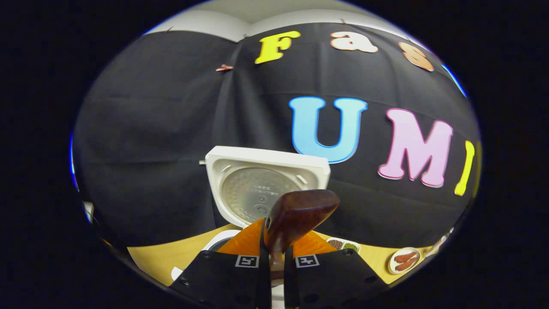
direct distance the surface at x=318, y=254–the wooden spoon at pixel x=296, y=214: 44 mm
camera-to-wooden spoon at pixel x=296, y=214 distance: 62 mm
measured depth of the surface at x=384, y=171: 396 mm
larger camera distance the surface at x=330, y=107 or the surface at x=284, y=103: the surface at x=284, y=103
